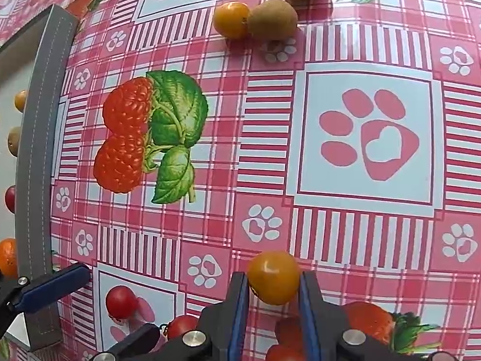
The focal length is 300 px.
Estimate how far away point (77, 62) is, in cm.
18.9
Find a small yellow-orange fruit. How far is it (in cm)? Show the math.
Pixel: (273, 276)
Endpoints: (268, 304), (277, 250)
Size in the image = √((277 - 268)² + (304 - 250)²) = 55 px
True size ≈ 2.2 cm
Distance = focal length × true size / size in the image = 300 × 2.2 / 55 = 12.0 cm
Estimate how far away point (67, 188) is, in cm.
18.5
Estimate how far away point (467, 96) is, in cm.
12.1
